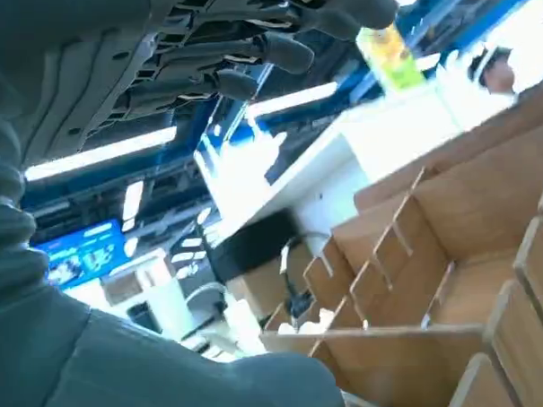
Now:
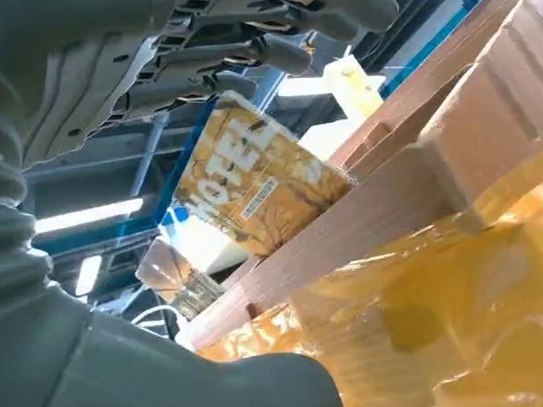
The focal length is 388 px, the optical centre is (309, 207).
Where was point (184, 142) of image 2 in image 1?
hidden
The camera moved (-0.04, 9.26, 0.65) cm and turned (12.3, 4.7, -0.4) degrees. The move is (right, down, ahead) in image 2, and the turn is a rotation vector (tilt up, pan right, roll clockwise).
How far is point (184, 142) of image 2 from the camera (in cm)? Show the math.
Same point in image 1: hidden, so can't triangulate
Estimated depth ~ 341.4 cm
